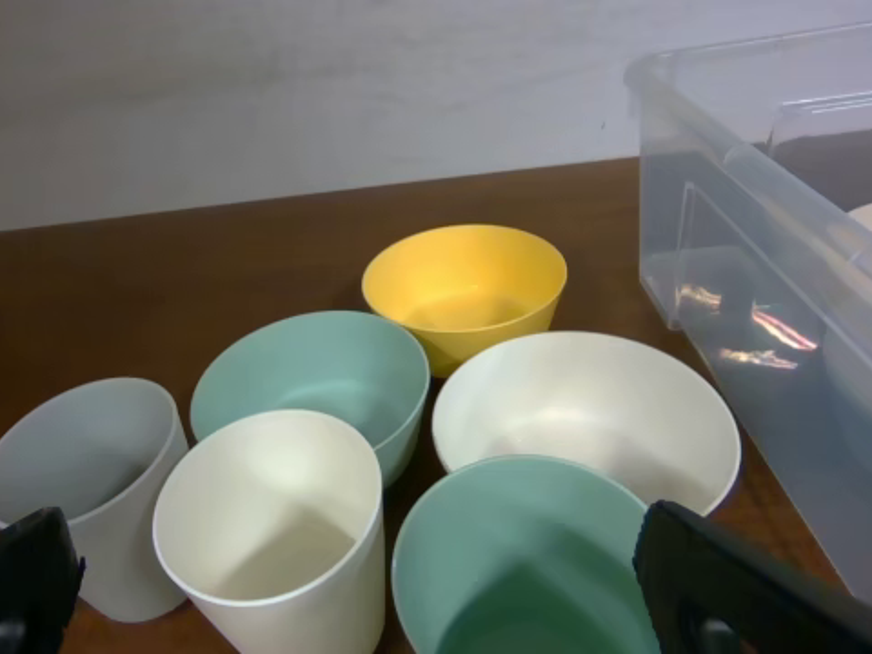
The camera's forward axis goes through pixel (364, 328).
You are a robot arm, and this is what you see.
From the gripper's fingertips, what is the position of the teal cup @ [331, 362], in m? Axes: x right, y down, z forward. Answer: -0.018, -0.014, 0.250
